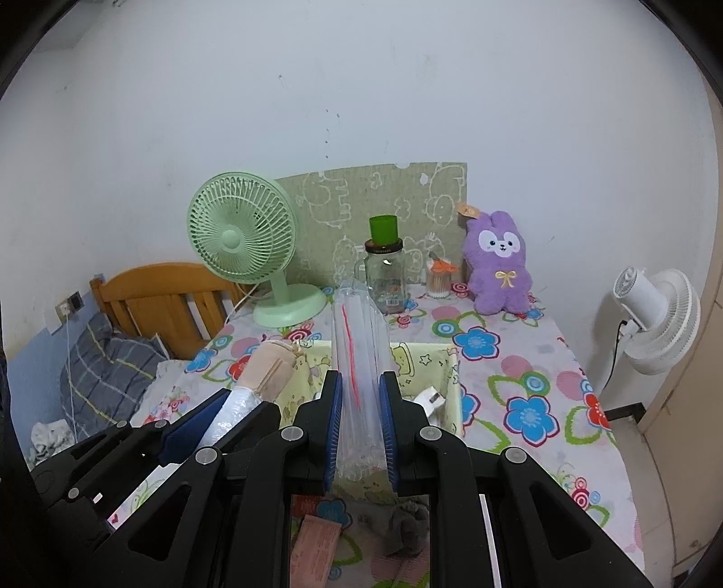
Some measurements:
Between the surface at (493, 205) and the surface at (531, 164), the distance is 13.9cm.
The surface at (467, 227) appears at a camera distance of 54.9cm.
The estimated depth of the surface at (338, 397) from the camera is 10.4cm.
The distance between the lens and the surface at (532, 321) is 46.4cm.
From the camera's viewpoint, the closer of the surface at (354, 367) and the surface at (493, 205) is the surface at (354, 367).
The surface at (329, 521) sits 21.8cm from the camera.
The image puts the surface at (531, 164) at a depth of 46.8cm.
